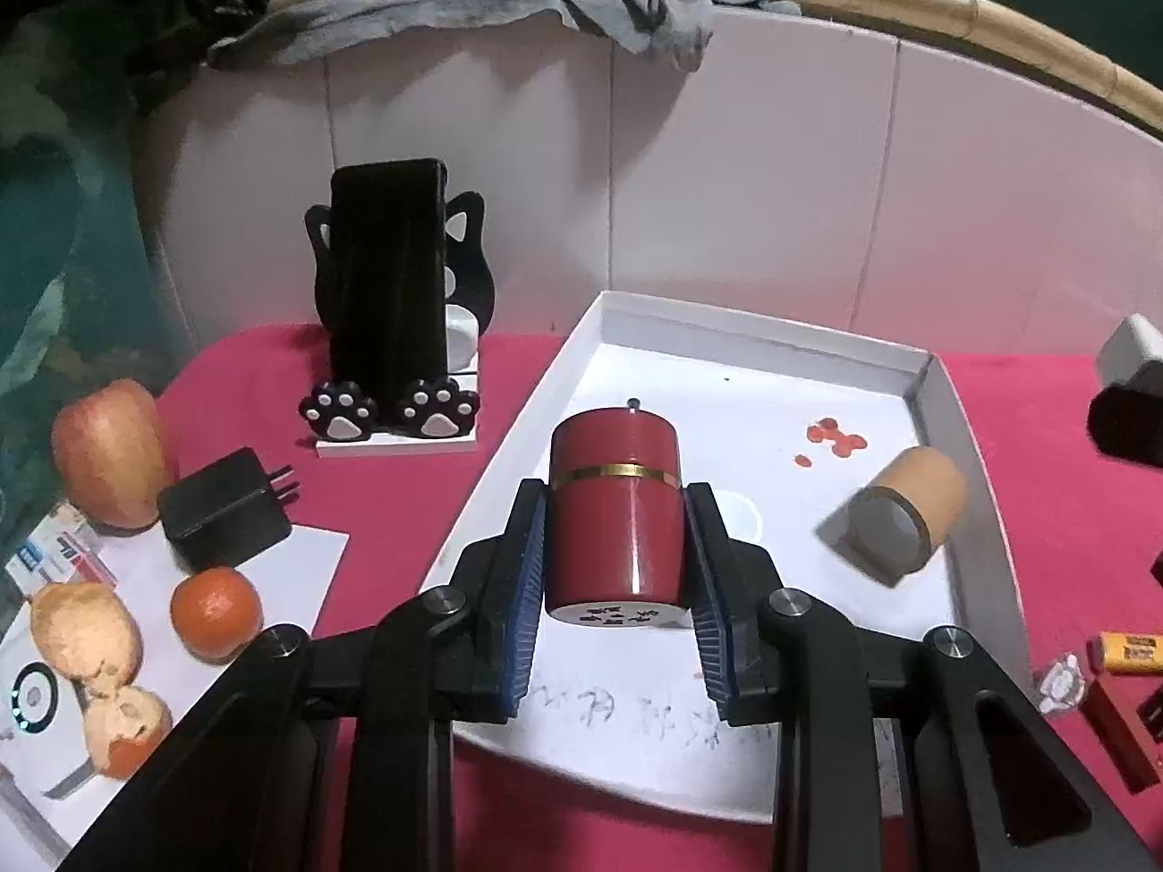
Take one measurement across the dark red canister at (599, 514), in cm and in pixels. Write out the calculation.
Actual size ≈ 2.6 cm
Edges: (550, 514), (683, 516)
Size in the image = sqrt((683 - 550)^2 + (516 - 514)^2) = 133 px
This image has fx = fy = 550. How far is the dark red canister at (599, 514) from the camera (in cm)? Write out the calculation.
Depth = focal length * actual size / size in the image = 550 * 2.6 / 133 = 10.8 cm
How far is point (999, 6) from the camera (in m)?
0.29
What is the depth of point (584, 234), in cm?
37.3
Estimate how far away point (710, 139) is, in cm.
33.6
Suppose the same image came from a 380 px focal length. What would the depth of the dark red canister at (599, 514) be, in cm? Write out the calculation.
Depth = focal length * actual size / size in the image = 380 * 2.6 / 133 = 7.4 cm
